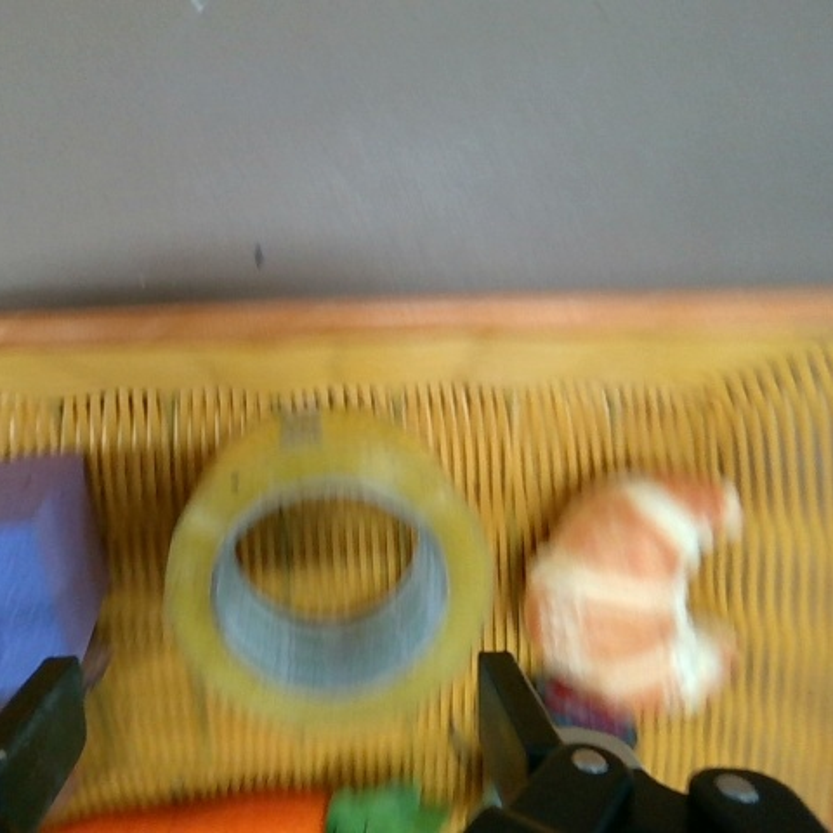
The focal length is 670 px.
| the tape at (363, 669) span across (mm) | 109 |
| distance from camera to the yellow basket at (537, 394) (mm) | 260 |
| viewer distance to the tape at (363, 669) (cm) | 25 |
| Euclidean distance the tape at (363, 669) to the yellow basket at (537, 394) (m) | 0.12 |
